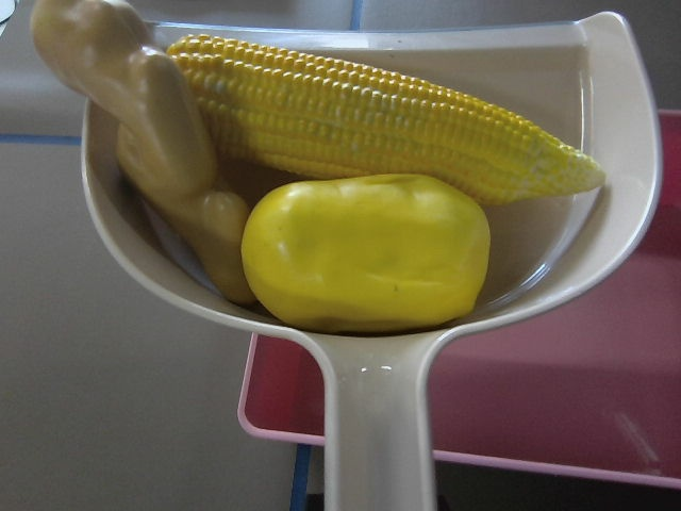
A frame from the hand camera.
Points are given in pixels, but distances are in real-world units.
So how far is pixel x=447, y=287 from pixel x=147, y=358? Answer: Roughly 30.3cm.
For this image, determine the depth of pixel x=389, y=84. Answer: Roughly 17.1cm.
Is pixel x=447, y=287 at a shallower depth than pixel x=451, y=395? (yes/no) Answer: Yes.
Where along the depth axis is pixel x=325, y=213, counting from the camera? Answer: Roughly 15.8cm.
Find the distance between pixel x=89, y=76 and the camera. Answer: Roughly 15.0cm.
